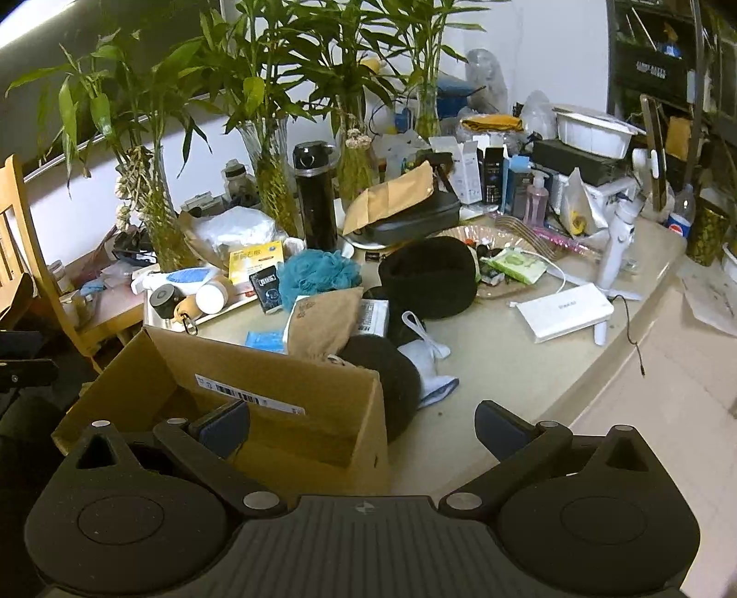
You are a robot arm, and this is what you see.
Query: Work out whether the white sock located at (429, 359) or the blue bath pouf located at (318, 272) is the more distant one.
Result: blue bath pouf
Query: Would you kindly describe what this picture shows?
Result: The picture shows a black gripper in front of an open cardboard box and a crowded, light-coloured counter holding tall green plants in glass vases, a blue bath pouf, dark rounded fabric items, bottles, packages and a white device on a stand.
Query: How far does the black hat located at (431, 276) lie from the point of view of this shot? Use m.
Result: 0.464
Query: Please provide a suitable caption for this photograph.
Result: A robot gripper faces a cluttered counter with leafy plants in glass vases and an open cardboard box.
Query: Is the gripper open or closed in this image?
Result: The gripper is open, with a clear gap between its two black fingers.
